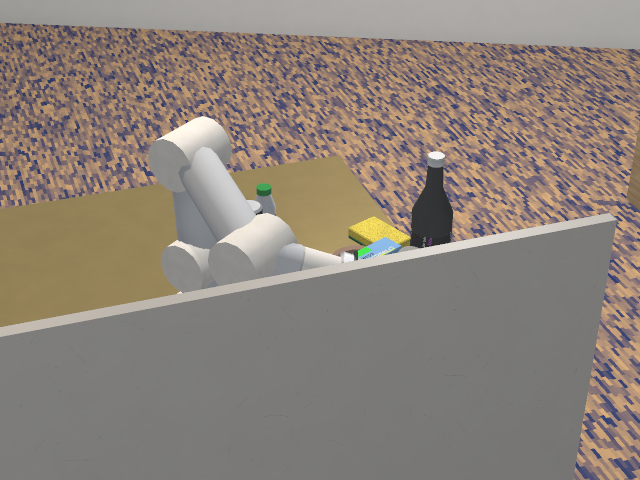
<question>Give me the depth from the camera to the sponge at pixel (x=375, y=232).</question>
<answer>2.36 m</answer>
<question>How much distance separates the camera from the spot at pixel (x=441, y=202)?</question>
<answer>2.08 m</answer>
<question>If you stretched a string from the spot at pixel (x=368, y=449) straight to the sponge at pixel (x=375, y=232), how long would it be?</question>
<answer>0.75 m</answer>
